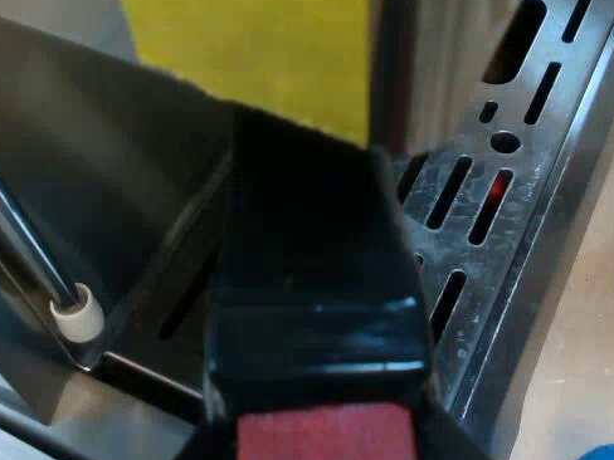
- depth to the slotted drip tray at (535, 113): 306 mm
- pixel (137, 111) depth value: 230 mm
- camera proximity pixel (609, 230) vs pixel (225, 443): Pixel (225, 443)
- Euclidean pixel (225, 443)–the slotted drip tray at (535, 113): 254 mm
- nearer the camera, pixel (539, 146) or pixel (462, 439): Pixel (462, 439)
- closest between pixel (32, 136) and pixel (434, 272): Pixel (32, 136)
